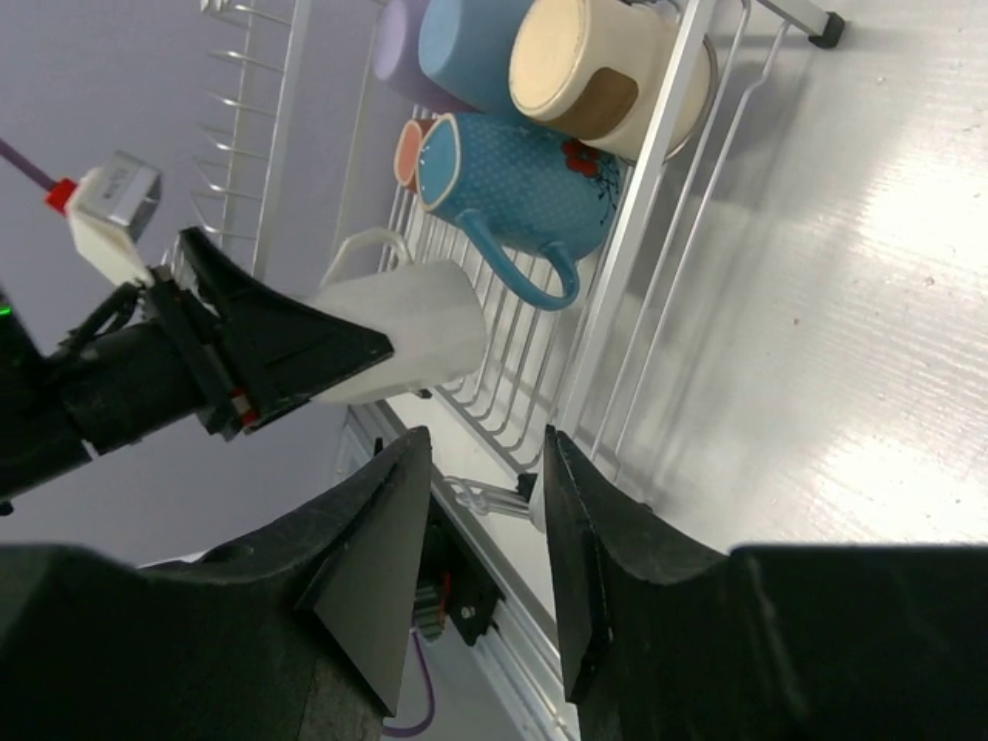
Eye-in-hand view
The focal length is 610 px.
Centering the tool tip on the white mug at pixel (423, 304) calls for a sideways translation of 0.047 metres to the left.
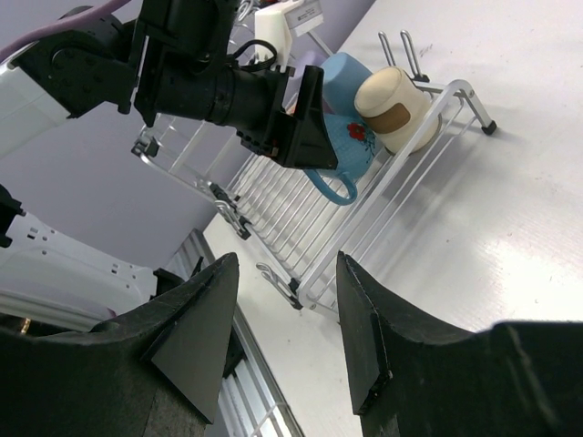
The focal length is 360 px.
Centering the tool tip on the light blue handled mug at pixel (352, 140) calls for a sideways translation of 0.069 metres to the right.
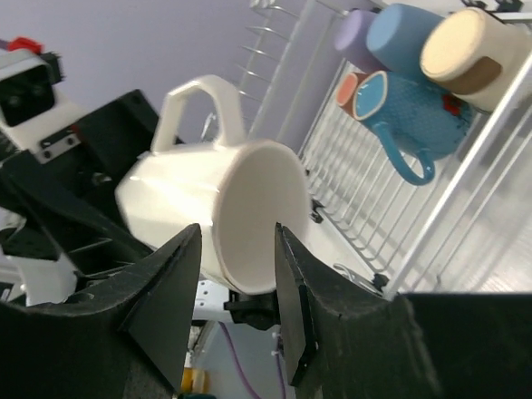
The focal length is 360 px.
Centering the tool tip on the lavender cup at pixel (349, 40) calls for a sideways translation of 0.125 metres to the right.
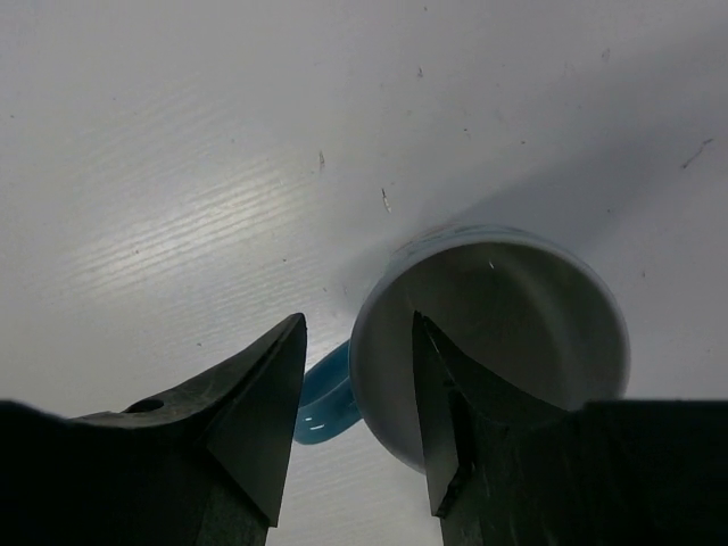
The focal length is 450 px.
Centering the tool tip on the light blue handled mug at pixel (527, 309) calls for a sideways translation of 0.072 metres to the right.
